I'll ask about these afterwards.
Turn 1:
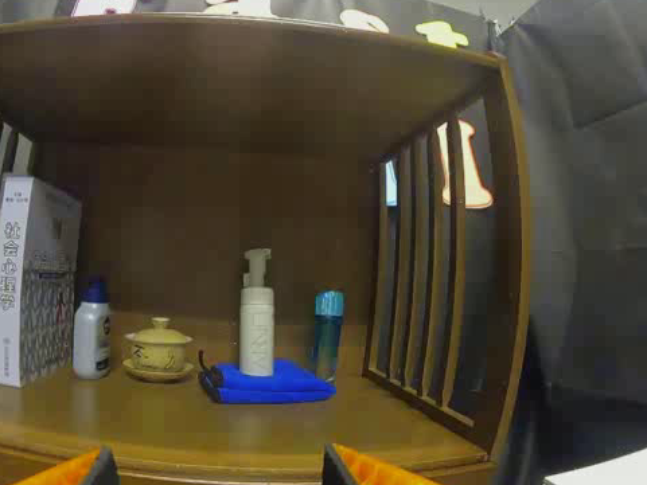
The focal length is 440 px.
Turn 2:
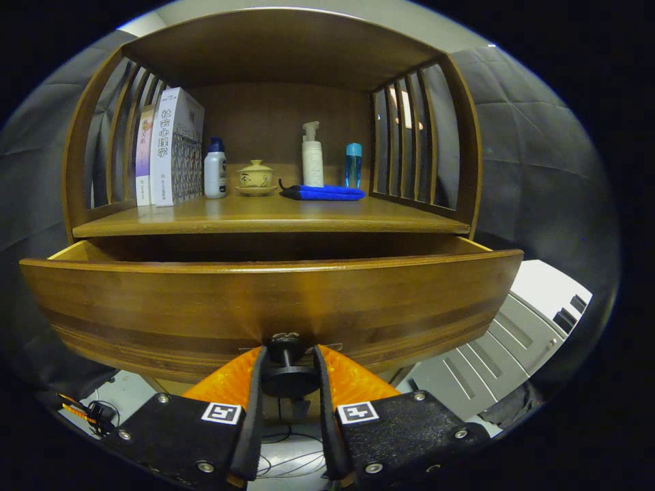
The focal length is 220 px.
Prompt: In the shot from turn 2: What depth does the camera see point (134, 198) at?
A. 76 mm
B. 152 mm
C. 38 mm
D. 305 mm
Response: D.

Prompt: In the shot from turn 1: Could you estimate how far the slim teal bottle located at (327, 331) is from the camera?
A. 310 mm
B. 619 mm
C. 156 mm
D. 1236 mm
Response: B.

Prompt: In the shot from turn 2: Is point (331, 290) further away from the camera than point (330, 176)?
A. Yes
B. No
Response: B.

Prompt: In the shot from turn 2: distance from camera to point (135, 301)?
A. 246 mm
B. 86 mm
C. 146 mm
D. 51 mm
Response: B.

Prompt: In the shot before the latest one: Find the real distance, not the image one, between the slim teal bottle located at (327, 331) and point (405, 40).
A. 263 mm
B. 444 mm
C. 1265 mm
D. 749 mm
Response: B.

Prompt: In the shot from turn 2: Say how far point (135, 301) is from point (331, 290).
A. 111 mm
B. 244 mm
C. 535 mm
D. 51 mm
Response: A.

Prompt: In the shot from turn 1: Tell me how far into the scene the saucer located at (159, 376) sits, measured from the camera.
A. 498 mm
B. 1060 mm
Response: A.

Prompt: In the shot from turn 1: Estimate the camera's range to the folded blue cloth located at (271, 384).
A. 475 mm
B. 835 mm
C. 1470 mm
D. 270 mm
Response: A.

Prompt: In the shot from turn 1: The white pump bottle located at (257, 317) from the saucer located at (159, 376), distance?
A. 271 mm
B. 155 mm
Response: B.

